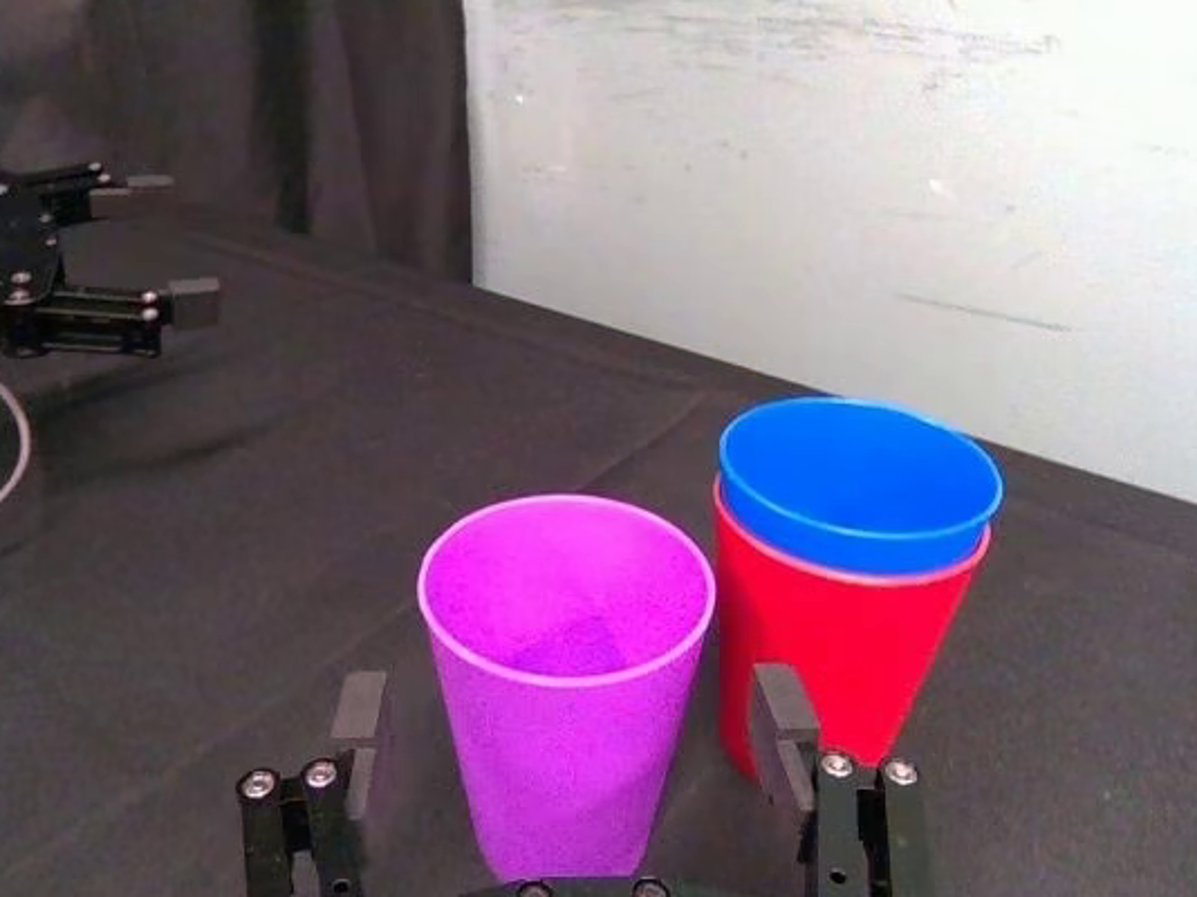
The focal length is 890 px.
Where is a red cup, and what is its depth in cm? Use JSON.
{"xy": [859, 635], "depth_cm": 20.0}
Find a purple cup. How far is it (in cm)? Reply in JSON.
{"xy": [565, 604], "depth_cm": 23.0}
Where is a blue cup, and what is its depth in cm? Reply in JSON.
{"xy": [855, 485], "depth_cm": 24.6}
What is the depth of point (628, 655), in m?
0.23
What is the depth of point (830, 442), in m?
0.24
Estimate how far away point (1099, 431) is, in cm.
63.0
